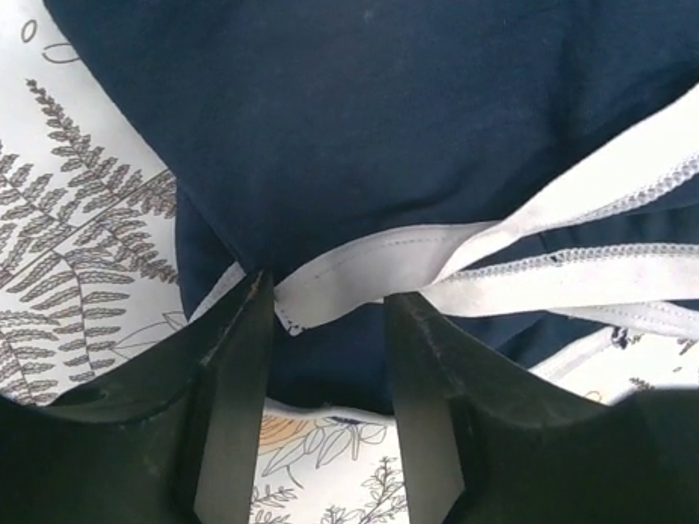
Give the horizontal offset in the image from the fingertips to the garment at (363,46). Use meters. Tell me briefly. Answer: Looks like 0.007 m right.
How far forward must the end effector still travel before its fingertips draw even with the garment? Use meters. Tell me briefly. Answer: 0.018 m.
